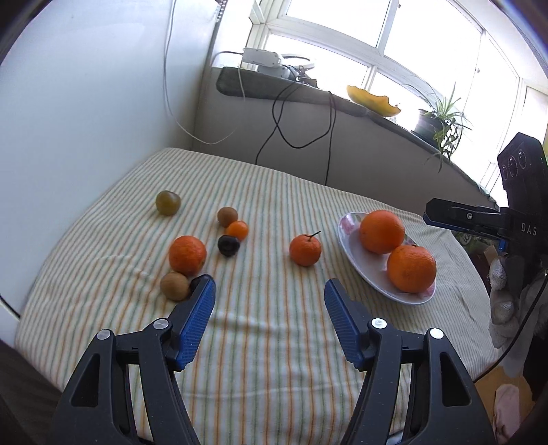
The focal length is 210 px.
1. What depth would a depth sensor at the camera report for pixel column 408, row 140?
509 millimetres
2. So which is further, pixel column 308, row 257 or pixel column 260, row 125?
Pixel column 260, row 125
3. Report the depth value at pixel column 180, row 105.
405 millimetres
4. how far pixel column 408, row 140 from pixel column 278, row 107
407 millimetres
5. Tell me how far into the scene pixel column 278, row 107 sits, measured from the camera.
488 millimetres
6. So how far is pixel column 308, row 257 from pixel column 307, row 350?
102 millimetres
